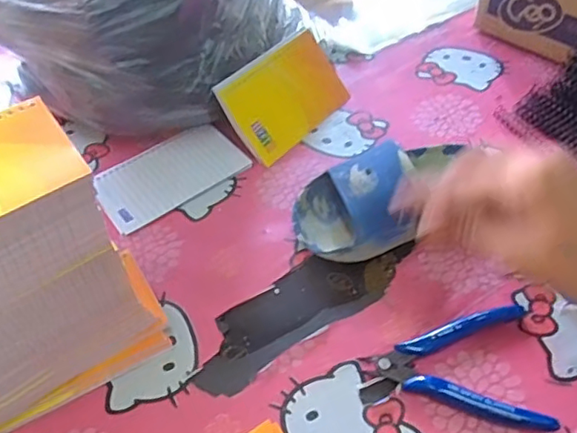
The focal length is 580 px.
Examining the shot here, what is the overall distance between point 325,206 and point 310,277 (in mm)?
68

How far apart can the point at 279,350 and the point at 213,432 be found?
0.232 ft

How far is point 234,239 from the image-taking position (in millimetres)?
476

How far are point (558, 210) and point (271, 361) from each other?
0.214m

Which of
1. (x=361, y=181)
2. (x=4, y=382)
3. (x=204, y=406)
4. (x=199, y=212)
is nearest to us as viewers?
(x=4, y=382)

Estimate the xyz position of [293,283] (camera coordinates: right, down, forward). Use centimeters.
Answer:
(0.4, 5.2, 44.4)

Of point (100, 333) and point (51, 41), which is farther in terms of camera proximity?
point (51, 41)

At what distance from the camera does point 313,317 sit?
0.422 m

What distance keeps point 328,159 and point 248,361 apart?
0.212 m

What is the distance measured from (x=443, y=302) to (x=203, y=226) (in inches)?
8.01

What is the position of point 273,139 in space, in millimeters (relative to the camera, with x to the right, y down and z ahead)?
(-14, -72, 538)

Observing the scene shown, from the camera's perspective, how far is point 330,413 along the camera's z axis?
37.5 centimetres

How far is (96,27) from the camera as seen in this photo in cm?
46.2

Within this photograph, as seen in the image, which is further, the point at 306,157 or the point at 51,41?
the point at 306,157

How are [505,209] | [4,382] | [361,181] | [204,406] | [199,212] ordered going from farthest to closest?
[199,212]
[361,181]
[204,406]
[4,382]
[505,209]

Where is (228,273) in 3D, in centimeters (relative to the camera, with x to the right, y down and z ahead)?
(-4.7, 4.5, 45.3)

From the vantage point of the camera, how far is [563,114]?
1.770 ft

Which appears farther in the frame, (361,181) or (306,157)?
(306,157)

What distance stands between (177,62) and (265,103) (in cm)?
8.9

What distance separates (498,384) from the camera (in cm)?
38.3

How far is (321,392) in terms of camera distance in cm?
38.5

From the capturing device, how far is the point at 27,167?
0.967 feet

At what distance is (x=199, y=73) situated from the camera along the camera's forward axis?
507mm
